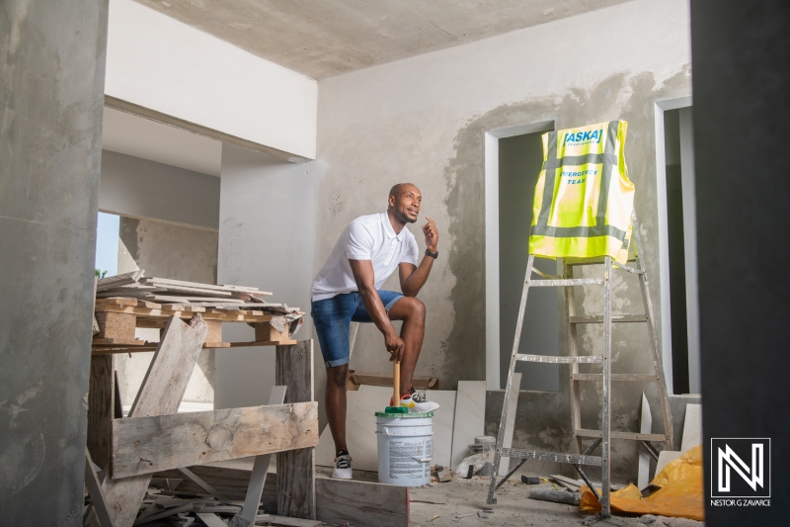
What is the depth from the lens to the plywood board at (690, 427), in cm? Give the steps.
Edge pixels: (689, 403), (685, 452)
Actual span across the view ≈ 27.0 cm
Span in pixels = √((689 − 685)² + (452 − 403)²) = 49 px
Focal length ≈ 670 px
Distance from the camera = focal length × actual span ÷ span in pixels = 670 × 27.0 ÷ 49 = 369.2 cm
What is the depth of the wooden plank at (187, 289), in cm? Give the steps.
Edge pixels: (143, 283), (232, 292)
Actual span across the view ≈ 34.1 cm
Span in pixels = √((232 − 143)² + (292 − 283)²) = 89 px
Distance from the camera = focal length × actual span ÷ span in pixels = 670 × 34.1 ÷ 89 = 256.7 cm
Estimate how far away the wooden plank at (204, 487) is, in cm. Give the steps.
Edge pixels: (180, 467), (227, 503)
Actual span across the view ≈ 27.7 cm
Span in pixels = √((227 − 180)² + (503 − 467)²) = 59 px
Distance from the camera = focal length × actual span ÷ span in pixels = 670 × 27.7 ÷ 59 = 314.6 cm
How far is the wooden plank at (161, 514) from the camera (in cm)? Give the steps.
Edge pixels: (135, 522), (193, 505)
Actual span across the view ≈ 24.3 cm
Span in pixels = √((193 − 135)² + (522 − 505)²) = 60 px
Distance from the camera = focal length × actual span ÷ span in pixels = 670 × 24.3 ÷ 60 = 271.4 cm
